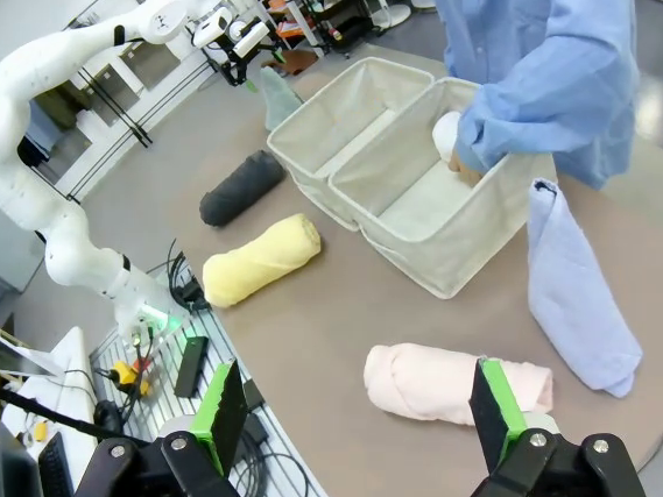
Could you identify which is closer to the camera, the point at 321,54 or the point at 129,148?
the point at 321,54

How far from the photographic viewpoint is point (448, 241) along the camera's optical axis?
51.1 centimetres

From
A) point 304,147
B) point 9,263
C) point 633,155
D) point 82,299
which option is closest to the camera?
point 304,147

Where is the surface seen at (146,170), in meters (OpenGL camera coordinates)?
(-1.681, 0.708, -3.558)

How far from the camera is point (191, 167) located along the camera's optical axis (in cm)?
310.1

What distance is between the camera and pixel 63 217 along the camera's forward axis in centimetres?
80.5

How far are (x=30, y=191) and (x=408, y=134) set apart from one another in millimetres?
752

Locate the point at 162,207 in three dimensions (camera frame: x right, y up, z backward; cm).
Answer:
(-125.1, 30.4, -296.5)

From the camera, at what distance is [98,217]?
11.618 ft

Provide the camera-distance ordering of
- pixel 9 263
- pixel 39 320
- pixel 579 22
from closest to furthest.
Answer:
pixel 579 22, pixel 39 320, pixel 9 263

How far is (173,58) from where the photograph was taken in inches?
151.67

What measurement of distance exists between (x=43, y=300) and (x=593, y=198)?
13.550 feet

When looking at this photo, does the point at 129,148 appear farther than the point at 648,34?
Yes

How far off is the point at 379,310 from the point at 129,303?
0.677 m

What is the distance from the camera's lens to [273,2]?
122.19 inches

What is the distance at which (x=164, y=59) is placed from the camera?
12.506 ft

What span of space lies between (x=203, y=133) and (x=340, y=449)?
3.301m

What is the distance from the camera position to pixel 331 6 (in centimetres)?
277.9

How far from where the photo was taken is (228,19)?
2.384 feet

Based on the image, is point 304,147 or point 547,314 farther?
point 304,147

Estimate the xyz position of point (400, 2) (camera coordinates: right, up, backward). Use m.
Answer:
(0.571, 2.123, -3.201)

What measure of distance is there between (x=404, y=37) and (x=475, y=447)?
3.034 metres

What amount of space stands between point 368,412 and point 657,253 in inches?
18.39
